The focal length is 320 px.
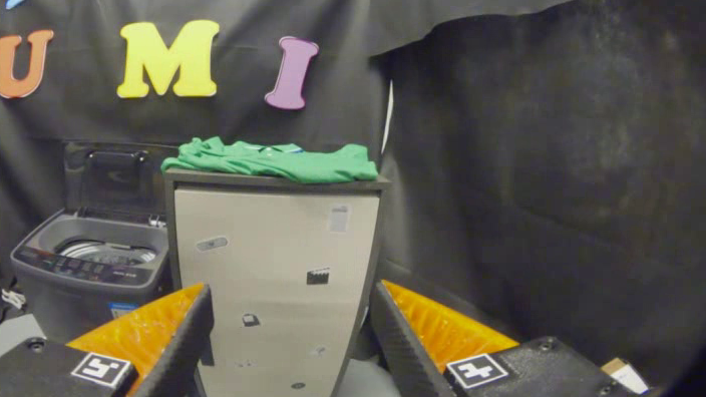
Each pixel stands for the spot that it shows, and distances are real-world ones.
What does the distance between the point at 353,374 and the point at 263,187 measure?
1.005 m

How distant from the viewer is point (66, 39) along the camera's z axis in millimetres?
680

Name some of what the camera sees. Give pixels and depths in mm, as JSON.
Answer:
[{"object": "taller pale cabinet", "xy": [275, 299], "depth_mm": 597}, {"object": "grey top-loading washing machine", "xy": [91, 269], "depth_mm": 516}, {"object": "folded green garment", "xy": [272, 160], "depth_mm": 525}]

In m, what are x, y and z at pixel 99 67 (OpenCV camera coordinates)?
(-0.881, -0.514, 0.784)

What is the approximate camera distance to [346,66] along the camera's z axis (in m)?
1.085

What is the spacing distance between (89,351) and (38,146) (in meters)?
1.331

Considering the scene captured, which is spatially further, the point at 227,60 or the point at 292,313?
the point at 227,60

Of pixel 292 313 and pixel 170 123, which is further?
pixel 170 123

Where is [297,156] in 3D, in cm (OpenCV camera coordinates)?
(-10.2, -8.8, 58.8)

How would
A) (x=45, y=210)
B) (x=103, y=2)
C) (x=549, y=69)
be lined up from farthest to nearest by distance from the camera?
(x=45, y=210) → (x=103, y=2) → (x=549, y=69)

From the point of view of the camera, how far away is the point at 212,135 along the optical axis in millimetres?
1027

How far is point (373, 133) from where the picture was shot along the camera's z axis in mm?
1131

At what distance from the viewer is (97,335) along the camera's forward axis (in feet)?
0.262

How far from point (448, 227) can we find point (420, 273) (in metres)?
0.232

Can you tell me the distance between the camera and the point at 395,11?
2.897 ft

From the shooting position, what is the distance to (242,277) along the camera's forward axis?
1.834 feet

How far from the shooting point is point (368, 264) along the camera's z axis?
626 mm

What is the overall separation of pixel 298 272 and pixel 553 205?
53.4 centimetres
